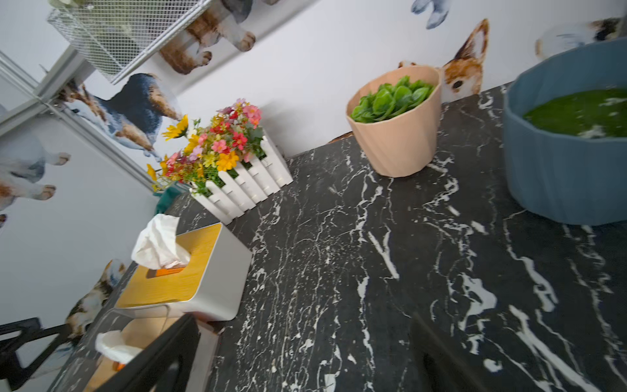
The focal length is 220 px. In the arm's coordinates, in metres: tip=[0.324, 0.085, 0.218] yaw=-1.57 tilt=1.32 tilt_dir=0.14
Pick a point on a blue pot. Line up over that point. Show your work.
Blue pot: pixel (559, 176)
Spot straight below the gripper: below the picture
Offset right in the picture ≈ 0.188 m
Offset up in the picture ≈ 0.120 m
Picture right, in the arm's axes = (cos(yaw), sin(yaw)) = (cos(-1.57), sin(-1.57)) = (0.001, -1.000)
Picture up, in the arm's axes = (-sin(yaw), cos(yaw)) = (1.000, 0.001)
Move = offset right × picture right + offset up × picture up = 0.188 × (0.001, -1.000) + 0.120 × (1.000, 0.001) = (0.120, -0.188) m
New position = tip + move = (0.324, 0.085) + (0.120, -0.188) = (0.444, -0.103) m
Distance to move = √(0.120² + (-0.188)²) = 0.223 m
Already lined up (within 0.02 m)? 0.223 ≥ 0.02, so no
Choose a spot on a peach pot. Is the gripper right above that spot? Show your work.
Peach pot: pixel (397, 145)
Spot straight below the gripper: below the picture
Offset right in the picture ≈ 0.089 m
Offset up in the picture ≈ 0.258 m
Picture right, in the arm's axes = (cos(yaw), sin(yaw)) = (cos(-1.57), sin(-1.57)) = (0.001, -1.000)
Picture up, in the arm's axes = (-sin(yaw), cos(yaw)) = (1.000, 0.001)
Move = offset right × picture right + offset up × picture up = 0.089 × (0.001, -1.000) + 0.258 × (1.000, 0.001) = (0.258, -0.089) m
New position = tip + move = (0.324, 0.085) + (0.258, -0.089) = (0.582, -0.004) m
Distance to move = √(0.258² + (-0.089)²) = 0.273 m
Lined up (within 0.02 m)? 0.273 ≥ 0.02, so no
